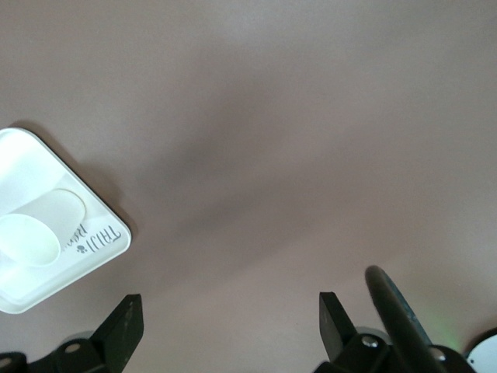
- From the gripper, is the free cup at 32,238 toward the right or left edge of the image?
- Left.
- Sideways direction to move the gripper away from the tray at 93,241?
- Right.
